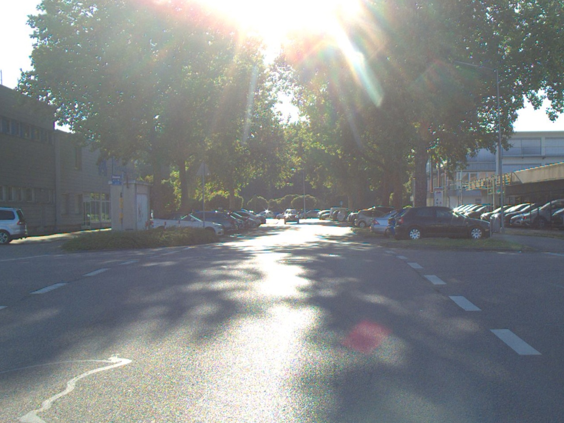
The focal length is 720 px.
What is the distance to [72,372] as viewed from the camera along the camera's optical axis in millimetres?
7104

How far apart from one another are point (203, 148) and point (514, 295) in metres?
44.2

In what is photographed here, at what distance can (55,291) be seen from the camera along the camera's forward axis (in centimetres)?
1390

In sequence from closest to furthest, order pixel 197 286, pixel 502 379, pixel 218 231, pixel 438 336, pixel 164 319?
pixel 502 379
pixel 438 336
pixel 164 319
pixel 197 286
pixel 218 231

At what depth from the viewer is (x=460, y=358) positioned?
24.3ft

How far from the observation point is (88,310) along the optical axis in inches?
447

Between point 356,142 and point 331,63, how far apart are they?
825 centimetres

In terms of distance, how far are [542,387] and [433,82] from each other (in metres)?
30.1

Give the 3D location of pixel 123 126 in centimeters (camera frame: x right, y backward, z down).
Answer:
(-890, -4129, -458)

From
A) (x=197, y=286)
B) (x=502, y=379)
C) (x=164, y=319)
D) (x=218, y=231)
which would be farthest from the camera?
(x=218, y=231)

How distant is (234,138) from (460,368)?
39.4 m

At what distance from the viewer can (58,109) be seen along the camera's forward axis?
47.2 m

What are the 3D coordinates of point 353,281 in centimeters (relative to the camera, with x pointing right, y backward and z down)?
(142, -1402, 130)

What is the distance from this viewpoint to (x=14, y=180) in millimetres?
46436

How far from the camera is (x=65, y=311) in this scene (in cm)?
1149

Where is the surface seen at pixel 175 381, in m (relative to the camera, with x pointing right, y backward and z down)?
(-0.96, -6.57, 1.46)

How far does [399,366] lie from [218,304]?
15.6ft

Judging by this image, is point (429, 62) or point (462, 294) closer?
point (462, 294)

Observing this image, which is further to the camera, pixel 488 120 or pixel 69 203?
pixel 69 203

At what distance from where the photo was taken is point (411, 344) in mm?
8202

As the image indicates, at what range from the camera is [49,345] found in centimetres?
865

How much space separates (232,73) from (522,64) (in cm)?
1969

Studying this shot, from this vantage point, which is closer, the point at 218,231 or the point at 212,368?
the point at 212,368
